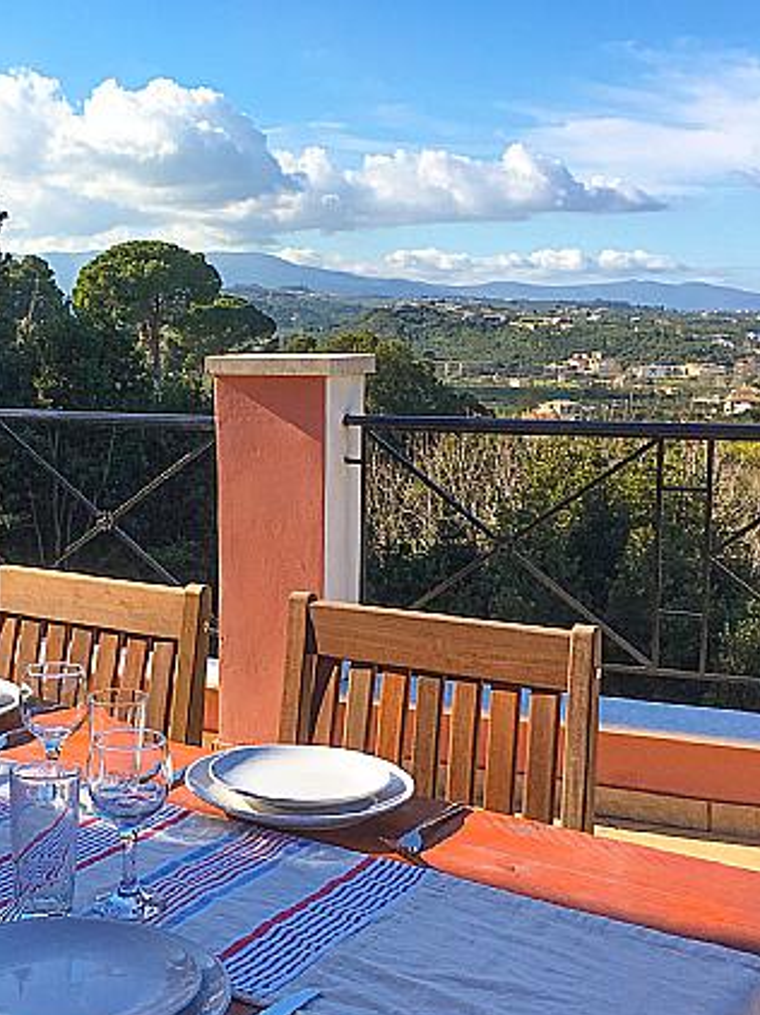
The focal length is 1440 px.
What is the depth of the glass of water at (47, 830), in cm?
128.3
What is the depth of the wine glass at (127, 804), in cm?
133.6
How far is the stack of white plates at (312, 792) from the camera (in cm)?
158.8
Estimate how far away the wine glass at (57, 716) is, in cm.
161.2
